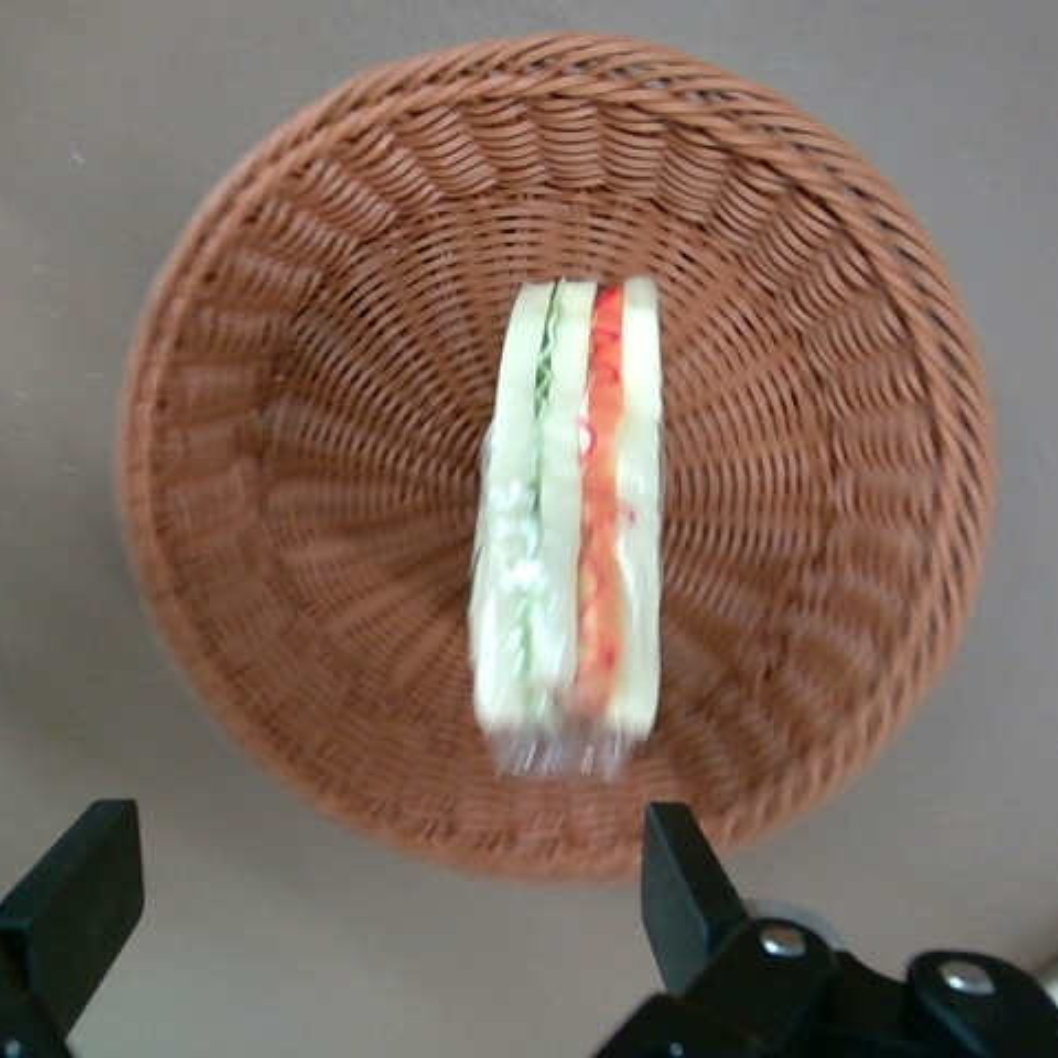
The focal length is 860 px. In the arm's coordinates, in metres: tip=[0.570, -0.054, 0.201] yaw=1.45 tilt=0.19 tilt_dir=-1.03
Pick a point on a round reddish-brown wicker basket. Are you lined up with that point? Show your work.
Round reddish-brown wicker basket: pixel (311, 384)
Where the gripper would land: (459, 648)
Gap right in the picture ≈ -0.072 m
Gap up in the picture ≈ 0.063 m
Picture right, in the arm's axes = (cos(yaw), sin(yaw)) = (cos(1.45), sin(1.45)) = (0.121, 0.993)
Picture up, in the arm's axes = (-sin(yaw), cos(yaw)) = (-0.993, 0.121)
Move = gap right * picture right + gap up * picture up = -0.072 * (0.121, 0.993) + 0.063 * (-0.993, 0.121) = (-0.071, -0.064) m
Goal = tip + move = (0.570, -0.054) + (-0.071, -0.064) = (0.499, -0.118) m
Distance to move = sqrt((-0.071)^2 + (-0.064)^2) = 0.096 m
Lined up (within 0.02 m)? 0.096 >= 0.02, so no
